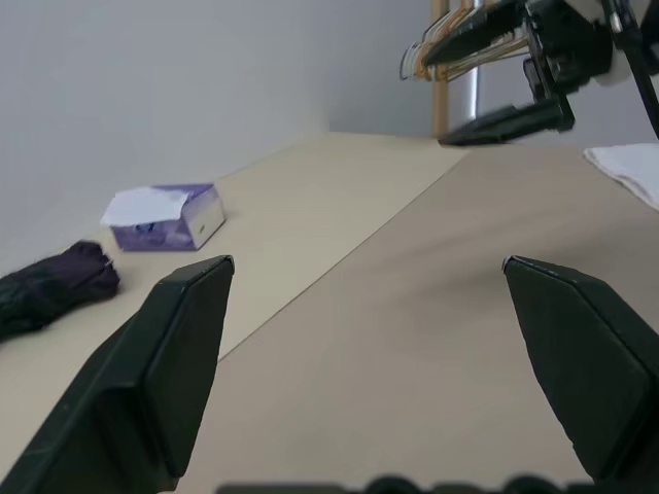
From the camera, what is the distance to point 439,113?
33.13 inches

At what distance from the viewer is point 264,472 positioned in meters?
0.236

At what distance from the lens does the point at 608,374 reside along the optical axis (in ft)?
0.218

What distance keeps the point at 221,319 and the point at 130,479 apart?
0.123 feet

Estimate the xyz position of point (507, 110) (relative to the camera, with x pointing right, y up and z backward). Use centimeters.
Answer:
(9.9, 7.8, -22.6)

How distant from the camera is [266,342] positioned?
13.49 inches

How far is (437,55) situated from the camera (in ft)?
0.915

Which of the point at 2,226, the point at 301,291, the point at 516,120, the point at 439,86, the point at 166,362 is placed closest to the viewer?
the point at 166,362

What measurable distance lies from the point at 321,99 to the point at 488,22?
0.717 m

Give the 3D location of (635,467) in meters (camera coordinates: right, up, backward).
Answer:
(0.047, -0.034, -0.062)

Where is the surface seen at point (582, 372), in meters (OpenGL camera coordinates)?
(0.046, -0.023, -0.074)

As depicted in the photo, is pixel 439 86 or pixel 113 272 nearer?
pixel 113 272

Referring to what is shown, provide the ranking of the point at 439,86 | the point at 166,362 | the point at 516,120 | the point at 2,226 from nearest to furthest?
1. the point at 166,362
2. the point at 516,120
3. the point at 2,226
4. the point at 439,86

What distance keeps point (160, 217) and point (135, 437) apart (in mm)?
476

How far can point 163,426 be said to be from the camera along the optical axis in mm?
64

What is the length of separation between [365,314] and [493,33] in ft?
0.759

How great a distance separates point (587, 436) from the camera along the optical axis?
2.85 inches

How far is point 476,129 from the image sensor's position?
0.229 m

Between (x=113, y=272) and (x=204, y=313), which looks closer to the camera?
(x=204, y=313)

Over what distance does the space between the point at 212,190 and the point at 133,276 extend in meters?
0.158

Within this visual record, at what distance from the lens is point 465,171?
645 millimetres

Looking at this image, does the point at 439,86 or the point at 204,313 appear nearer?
the point at 204,313
